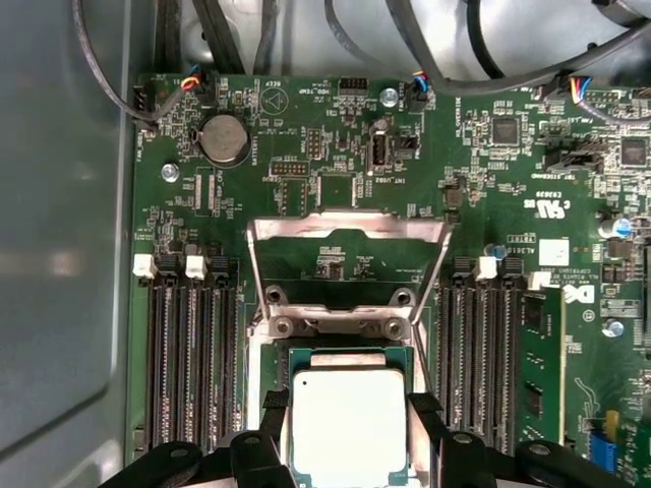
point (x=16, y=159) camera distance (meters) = 0.111
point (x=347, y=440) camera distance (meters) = 0.142
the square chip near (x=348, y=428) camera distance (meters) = 0.142
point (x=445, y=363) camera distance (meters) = 0.172
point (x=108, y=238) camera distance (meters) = 0.162
